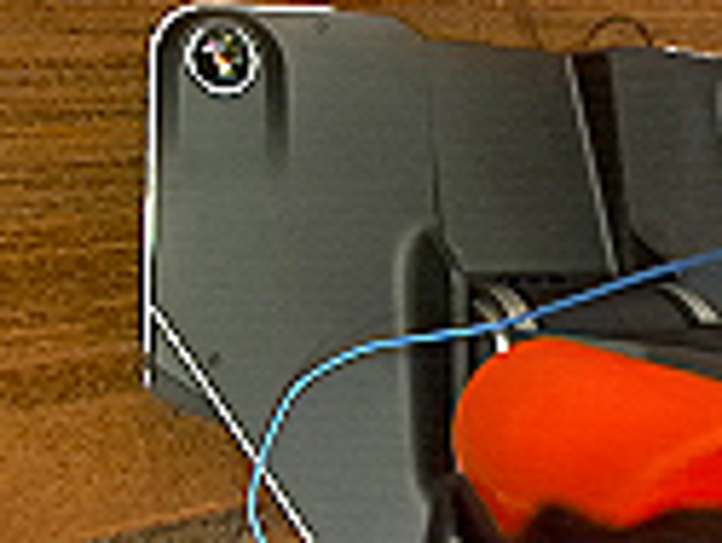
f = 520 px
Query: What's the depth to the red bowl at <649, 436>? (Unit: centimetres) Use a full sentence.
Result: The red bowl at <649, 436> appears at a camera distance of 10.8 centimeters.
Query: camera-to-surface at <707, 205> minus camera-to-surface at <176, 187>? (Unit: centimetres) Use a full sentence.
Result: Relative to the camera, the surface at <707, 205> is deeper than the surface at <176, 187> by 10.5 centimeters.
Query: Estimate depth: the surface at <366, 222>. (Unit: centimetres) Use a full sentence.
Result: The image puts the surface at <366, 222> at a depth of 42.4 centimeters.
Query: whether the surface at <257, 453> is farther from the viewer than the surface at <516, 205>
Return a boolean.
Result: false
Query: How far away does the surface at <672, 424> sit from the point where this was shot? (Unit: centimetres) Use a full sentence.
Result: The surface at <672, 424> appears at a camera distance of 10.9 centimeters.
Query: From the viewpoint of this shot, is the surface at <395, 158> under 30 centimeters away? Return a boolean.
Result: false
